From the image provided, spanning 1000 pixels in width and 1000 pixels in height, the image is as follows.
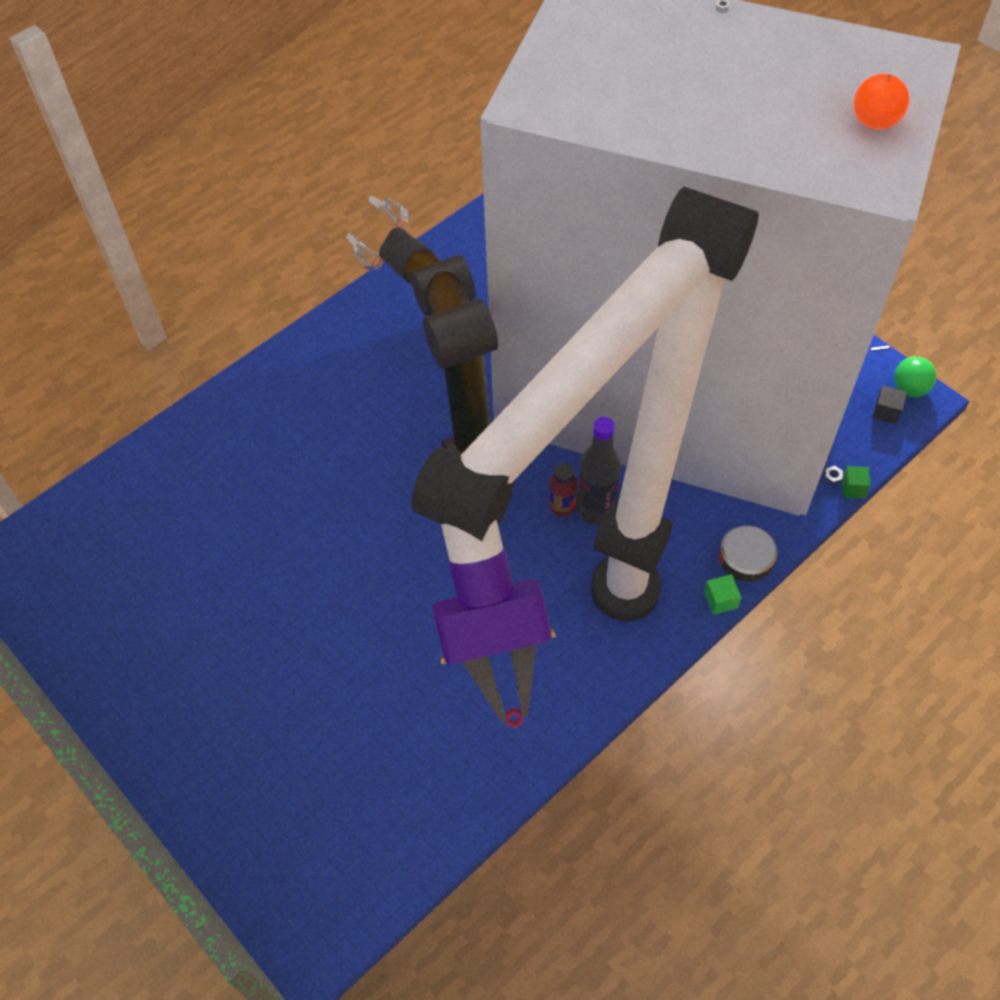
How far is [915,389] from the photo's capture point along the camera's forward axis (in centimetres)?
197.7

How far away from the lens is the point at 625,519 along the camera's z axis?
1640mm

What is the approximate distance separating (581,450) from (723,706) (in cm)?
100.0

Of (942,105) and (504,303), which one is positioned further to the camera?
(504,303)

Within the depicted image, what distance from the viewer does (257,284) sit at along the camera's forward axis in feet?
11.205

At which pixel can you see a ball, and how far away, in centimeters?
(915, 376), 196.9 centimeters

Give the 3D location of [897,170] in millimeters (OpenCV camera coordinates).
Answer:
(460, -381, 1401)

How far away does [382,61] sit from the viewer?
12.819ft

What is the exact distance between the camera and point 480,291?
2.163m

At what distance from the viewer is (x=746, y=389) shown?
1.697m

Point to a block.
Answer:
(855, 482)

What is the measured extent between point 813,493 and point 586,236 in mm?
573

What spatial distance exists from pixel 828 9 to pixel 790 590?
7.178 ft

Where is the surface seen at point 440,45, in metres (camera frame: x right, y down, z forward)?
(-0.194, -1.481, 3.943)

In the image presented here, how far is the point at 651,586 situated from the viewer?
1805mm

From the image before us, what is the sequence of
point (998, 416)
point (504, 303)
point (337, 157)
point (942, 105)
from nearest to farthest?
point (942, 105), point (504, 303), point (998, 416), point (337, 157)

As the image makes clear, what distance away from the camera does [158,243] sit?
3.507 meters

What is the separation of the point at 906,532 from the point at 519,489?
1.394 meters

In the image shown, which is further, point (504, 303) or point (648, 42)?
point (504, 303)
